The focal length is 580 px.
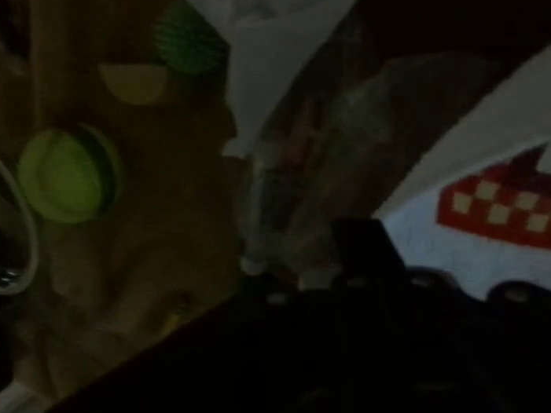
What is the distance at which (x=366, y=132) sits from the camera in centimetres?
25.6

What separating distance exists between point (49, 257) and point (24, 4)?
19.3 centimetres

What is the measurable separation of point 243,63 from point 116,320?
275mm

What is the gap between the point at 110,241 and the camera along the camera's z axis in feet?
1.36

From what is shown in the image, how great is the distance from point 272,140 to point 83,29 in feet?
0.48

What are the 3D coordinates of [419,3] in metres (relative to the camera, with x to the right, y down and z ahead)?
(0.065, -0.093, 0.261)

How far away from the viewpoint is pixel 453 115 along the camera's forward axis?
0.868 ft

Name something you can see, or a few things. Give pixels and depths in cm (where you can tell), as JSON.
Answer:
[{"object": "clear plastic bag", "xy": [355, 138]}, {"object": "yellow-green ball", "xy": [64, 175], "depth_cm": 33.6}]

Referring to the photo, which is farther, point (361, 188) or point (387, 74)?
point (361, 188)

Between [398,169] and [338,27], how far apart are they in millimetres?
73

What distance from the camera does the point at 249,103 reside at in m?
0.26

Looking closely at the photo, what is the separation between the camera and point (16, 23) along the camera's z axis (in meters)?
0.37

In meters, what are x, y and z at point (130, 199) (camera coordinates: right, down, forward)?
(-0.099, -0.005, 0.388)

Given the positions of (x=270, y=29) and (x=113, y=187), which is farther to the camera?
(x=113, y=187)

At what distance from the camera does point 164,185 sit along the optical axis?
1.216 feet

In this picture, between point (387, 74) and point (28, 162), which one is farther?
point (28, 162)

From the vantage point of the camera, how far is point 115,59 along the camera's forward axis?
34.4 centimetres

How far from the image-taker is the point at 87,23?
0.34 metres
